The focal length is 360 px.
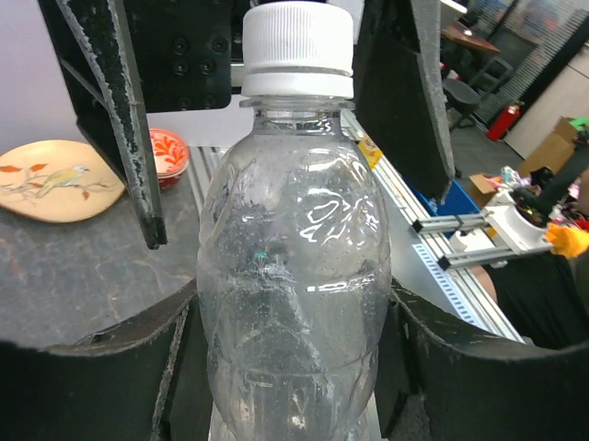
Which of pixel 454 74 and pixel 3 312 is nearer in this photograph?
pixel 3 312

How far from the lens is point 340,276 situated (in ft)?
0.29

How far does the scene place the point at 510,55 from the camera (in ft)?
11.64

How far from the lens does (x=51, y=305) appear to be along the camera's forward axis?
487mm

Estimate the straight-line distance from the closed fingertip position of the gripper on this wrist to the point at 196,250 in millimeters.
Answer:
515

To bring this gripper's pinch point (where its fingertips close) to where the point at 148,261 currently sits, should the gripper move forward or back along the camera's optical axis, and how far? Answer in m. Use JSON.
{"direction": "forward", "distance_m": 0.435}

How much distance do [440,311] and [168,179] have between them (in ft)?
2.09

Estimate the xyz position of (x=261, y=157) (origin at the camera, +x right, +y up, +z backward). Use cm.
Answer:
(-0.9, 1.6, -9.0)

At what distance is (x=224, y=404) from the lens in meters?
0.10

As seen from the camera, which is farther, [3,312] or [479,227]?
[479,227]

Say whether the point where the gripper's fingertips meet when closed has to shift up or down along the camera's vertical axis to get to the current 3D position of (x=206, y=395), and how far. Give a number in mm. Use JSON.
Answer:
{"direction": "down", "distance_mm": 33}

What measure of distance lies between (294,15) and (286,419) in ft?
0.33

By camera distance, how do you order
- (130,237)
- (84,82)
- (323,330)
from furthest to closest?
(130,237) → (84,82) → (323,330)

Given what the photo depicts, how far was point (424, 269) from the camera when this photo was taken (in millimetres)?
795

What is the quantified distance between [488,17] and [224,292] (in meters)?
4.53

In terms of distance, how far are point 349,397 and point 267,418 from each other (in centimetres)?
2.2

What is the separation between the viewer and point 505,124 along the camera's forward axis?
3.59 m

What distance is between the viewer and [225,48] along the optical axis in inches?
5.61

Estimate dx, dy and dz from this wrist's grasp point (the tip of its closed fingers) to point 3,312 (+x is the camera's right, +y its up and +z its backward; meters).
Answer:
(-0.383, -0.100, -0.313)

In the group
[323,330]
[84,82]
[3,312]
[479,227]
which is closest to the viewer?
[323,330]

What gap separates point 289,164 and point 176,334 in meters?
0.05

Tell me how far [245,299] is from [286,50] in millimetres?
61

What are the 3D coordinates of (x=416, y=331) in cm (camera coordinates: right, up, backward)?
(2.6, -2.4, -7.9)

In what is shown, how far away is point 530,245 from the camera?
92.2 centimetres

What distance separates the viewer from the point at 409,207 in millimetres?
939

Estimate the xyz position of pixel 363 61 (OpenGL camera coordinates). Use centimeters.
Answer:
(2.6, 6.7, -14.8)
